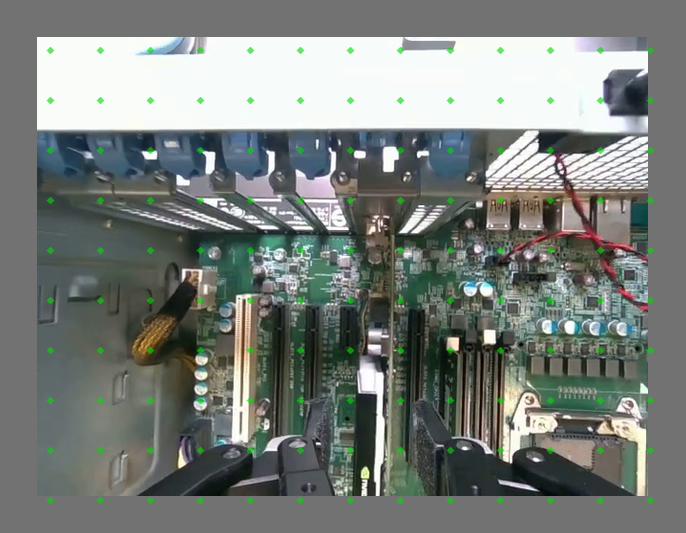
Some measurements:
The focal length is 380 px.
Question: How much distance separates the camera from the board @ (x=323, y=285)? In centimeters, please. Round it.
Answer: 23 cm

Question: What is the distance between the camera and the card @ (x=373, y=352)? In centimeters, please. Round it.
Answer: 17 cm

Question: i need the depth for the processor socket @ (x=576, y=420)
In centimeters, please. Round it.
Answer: 22 cm

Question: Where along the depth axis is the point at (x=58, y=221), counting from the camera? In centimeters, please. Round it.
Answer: 14 cm

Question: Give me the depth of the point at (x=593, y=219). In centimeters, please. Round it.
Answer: 20 cm

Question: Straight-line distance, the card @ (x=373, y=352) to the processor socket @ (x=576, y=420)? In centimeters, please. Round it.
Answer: 14 cm

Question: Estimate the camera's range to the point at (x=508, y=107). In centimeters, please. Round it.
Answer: 8 cm

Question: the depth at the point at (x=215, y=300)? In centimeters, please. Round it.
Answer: 23 cm

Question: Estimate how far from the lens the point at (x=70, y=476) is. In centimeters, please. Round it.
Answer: 15 cm

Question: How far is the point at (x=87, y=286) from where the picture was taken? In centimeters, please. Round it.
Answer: 16 cm

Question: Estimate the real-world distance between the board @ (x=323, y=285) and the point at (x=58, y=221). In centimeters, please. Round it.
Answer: 14 cm

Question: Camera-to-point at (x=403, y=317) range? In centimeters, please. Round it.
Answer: 23 cm

